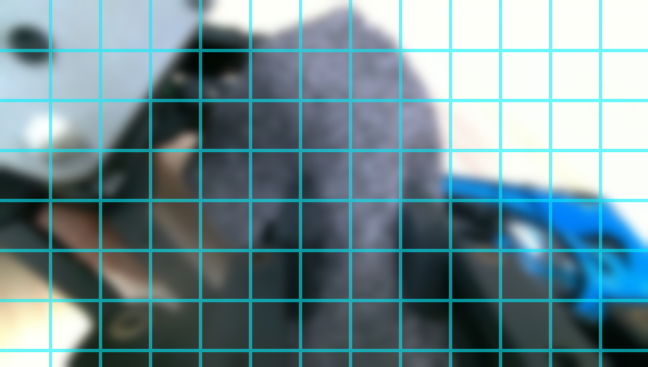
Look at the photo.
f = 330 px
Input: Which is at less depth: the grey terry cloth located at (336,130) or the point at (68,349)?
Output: grey terry cloth located at (336,130)
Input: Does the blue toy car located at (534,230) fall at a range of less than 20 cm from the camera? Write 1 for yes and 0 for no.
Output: 1
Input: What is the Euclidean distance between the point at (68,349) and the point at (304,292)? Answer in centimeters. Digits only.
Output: 14.9
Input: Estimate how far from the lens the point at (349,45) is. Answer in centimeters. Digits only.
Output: 9.3
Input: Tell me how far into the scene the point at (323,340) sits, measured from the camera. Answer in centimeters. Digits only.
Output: 7.7
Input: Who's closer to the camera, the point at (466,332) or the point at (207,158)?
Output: point at (466,332)
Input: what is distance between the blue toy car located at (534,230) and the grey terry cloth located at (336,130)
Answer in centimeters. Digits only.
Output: 8.4
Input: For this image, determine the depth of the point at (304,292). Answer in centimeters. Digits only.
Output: 7.3
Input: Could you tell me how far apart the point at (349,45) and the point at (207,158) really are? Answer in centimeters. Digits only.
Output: 5.4
